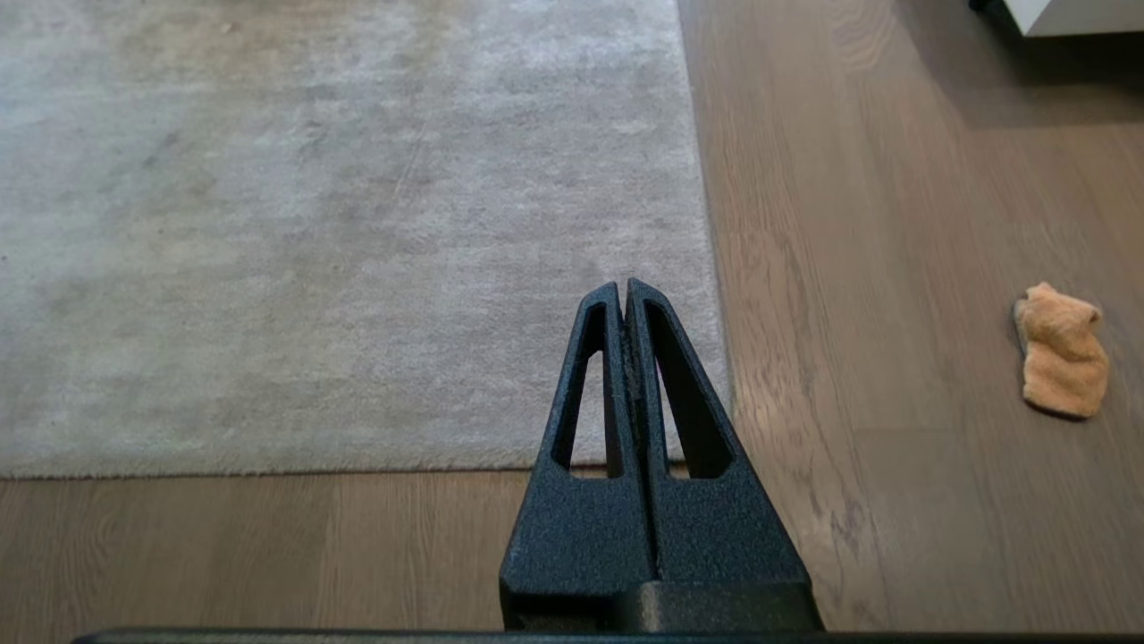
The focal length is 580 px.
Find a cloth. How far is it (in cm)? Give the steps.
Location: (1062, 351)
Endpoints: (1056, 290), (1069, 416)
Size in pixels = sqrt((1069 - 1056)**2 + (416 - 290)**2) = 127 px
Physical size ~ 15.6 cm
Distance = focal length * physical size / size in pixels = 580 * 15.6 / 127 = 71.2 cm
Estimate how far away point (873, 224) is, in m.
0.834
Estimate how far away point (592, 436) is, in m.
0.663
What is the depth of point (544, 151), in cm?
91.1
